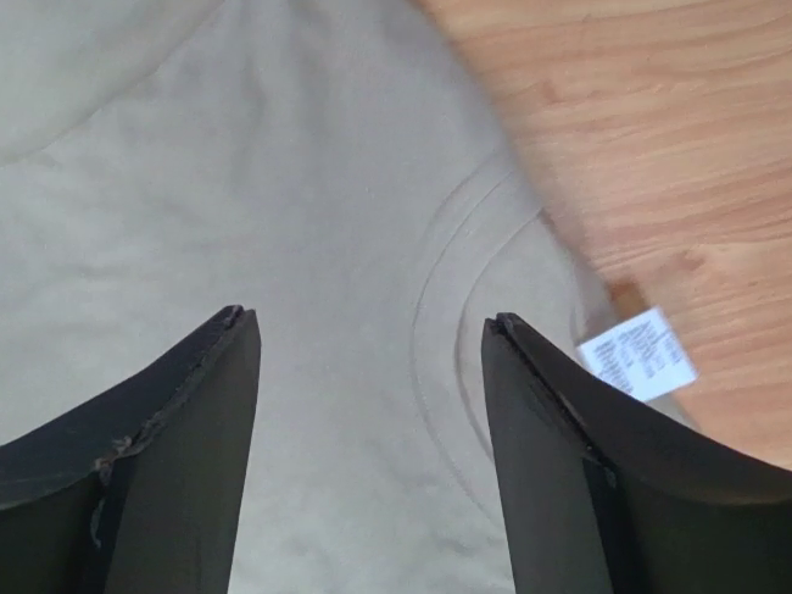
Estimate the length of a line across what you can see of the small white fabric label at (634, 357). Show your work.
True size ≈ 3.4 cm
Edge pixels: (618, 324), (655, 398)
Size in the image = √((655 - 618)² + (398 - 324)²) = 83 px
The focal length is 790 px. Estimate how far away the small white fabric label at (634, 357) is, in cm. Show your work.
Depth = focal length × true size / size in the image = 790 × 3.4 / 83 = 32.4 cm
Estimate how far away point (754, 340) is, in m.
0.300
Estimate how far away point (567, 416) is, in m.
0.092
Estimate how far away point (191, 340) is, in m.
0.127
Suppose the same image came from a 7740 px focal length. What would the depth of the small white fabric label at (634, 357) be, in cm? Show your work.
Depth = focal length × true size / size in the image = 7740 × 3.4 / 83 = 317.1 cm
